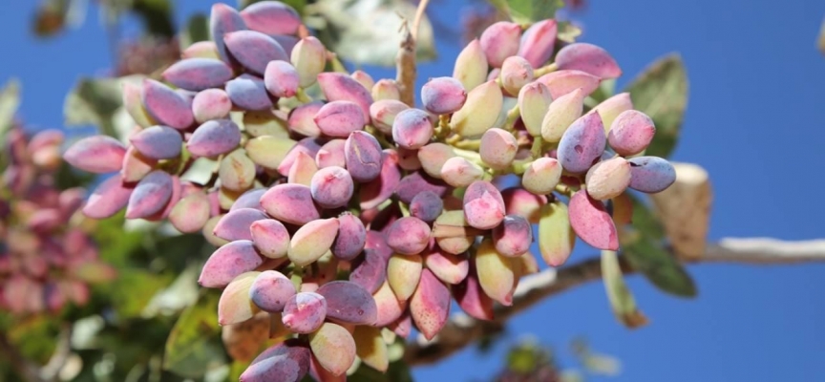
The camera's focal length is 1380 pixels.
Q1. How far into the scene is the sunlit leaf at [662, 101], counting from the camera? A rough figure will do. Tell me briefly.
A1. I'd estimate 52 centimeters.

